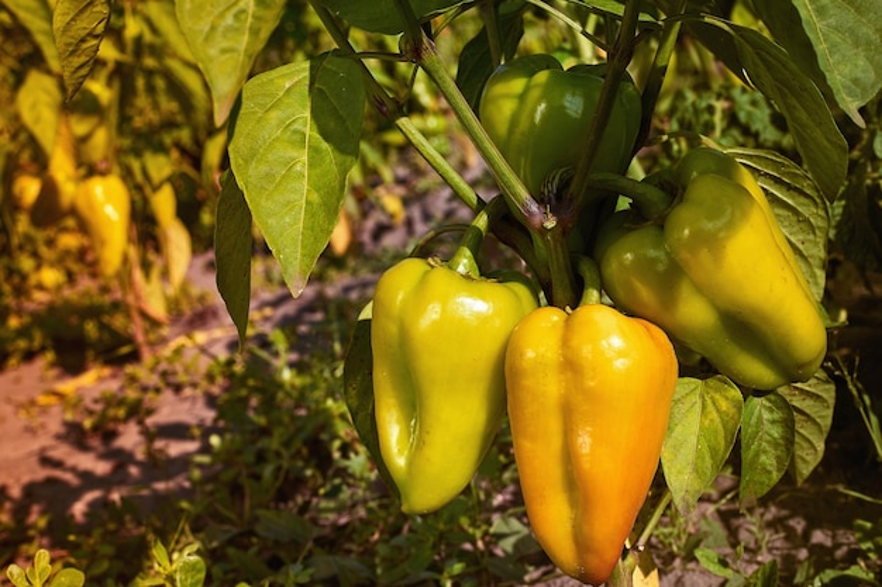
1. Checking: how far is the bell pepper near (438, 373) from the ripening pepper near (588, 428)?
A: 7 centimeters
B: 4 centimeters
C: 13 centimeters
A
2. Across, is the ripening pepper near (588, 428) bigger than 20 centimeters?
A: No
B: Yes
A
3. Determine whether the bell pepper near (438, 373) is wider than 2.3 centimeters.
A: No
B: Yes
B
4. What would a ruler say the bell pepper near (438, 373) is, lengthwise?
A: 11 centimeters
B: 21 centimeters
A
